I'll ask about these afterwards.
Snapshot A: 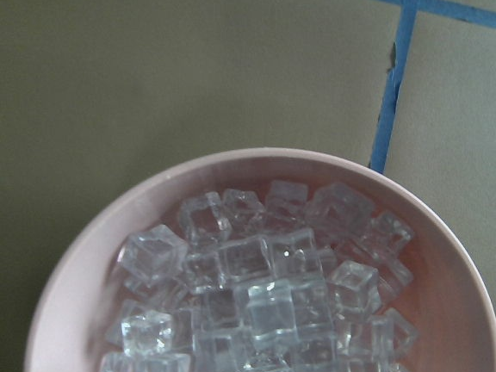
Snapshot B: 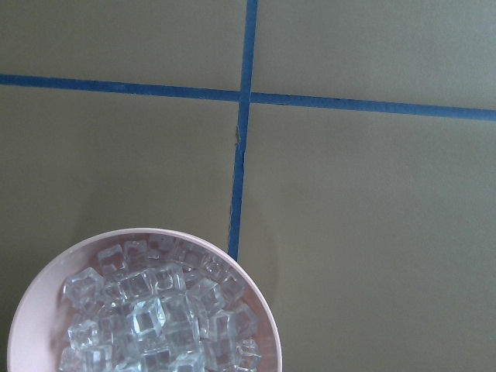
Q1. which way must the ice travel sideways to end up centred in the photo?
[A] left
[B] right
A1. [B] right

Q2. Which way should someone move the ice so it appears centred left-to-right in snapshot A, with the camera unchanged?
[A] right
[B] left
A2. [A] right

